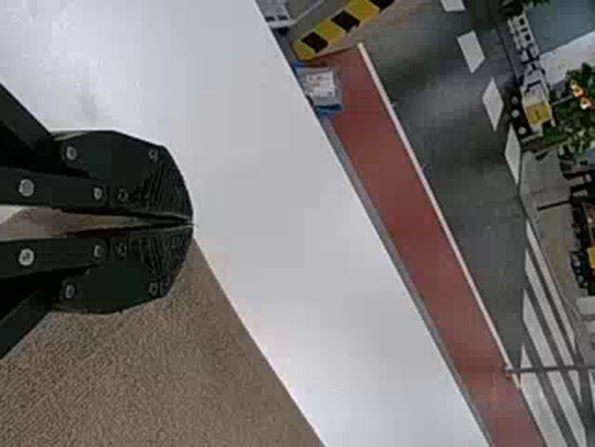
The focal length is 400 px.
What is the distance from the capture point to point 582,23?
10638mm

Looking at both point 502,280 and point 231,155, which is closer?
point 231,155

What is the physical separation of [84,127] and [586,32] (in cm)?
1441.4

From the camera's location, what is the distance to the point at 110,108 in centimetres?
27.7

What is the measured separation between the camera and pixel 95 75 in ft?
0.904

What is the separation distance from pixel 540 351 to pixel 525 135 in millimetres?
4962

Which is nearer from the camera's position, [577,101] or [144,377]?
[144,377]

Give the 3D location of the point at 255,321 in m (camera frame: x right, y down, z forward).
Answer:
(-0.031, 0.075, 0.313)

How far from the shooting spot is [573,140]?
24.197ft

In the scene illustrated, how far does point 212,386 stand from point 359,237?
0.235 m

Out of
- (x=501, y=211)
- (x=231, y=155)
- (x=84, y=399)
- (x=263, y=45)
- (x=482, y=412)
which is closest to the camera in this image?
(x=84, y=399)

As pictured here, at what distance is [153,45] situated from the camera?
0.315 metres

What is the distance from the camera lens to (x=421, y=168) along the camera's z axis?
3.086 metres

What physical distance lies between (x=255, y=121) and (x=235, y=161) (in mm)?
53

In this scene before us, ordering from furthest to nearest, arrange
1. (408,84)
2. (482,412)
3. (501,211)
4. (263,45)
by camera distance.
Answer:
(501,211) > (408,84) > (482,412) > (263,45)

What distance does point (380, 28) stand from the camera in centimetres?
235.3

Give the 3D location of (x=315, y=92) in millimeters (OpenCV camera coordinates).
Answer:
(88, -623, 1906)

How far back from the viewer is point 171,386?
9.90 inches

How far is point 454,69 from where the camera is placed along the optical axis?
5010 mm

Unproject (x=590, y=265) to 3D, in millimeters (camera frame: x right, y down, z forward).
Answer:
(5969, 854, 7723)

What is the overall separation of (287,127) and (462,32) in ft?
22.746

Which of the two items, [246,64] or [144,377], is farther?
[246,64]

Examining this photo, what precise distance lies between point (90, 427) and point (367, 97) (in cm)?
269.9
